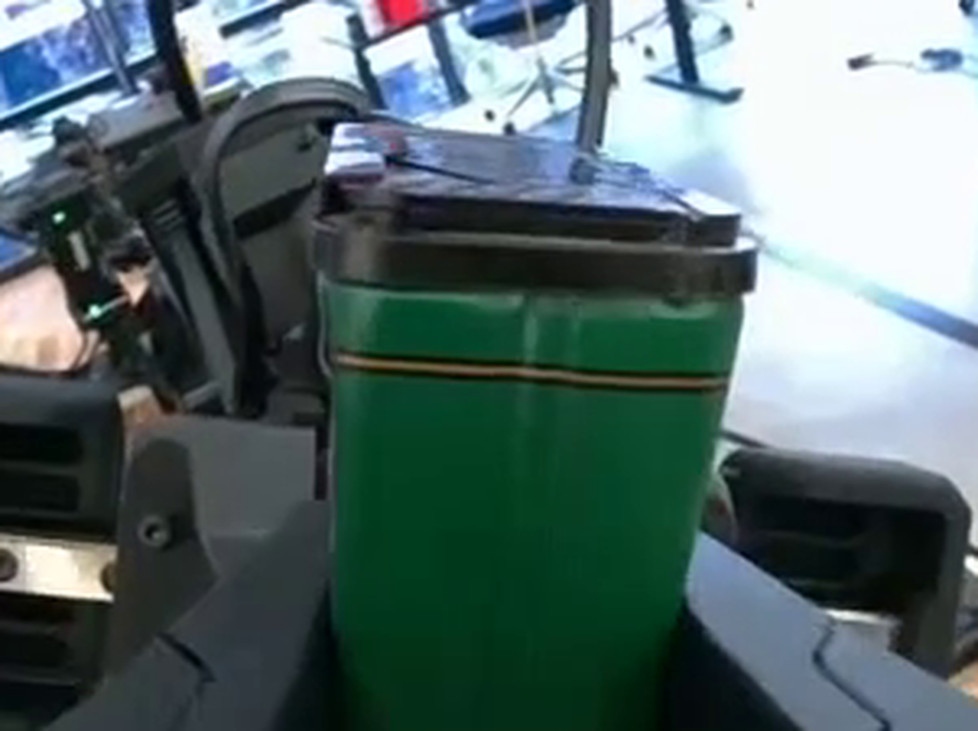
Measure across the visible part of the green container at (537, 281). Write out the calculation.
True size ~ 2.6 cm
Edges: (336, 547), (690, 547)
Size in pixels = 690 - 336 = 354 px
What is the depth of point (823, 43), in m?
4.41
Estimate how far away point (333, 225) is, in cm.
7.4
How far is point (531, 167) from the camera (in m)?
0.09
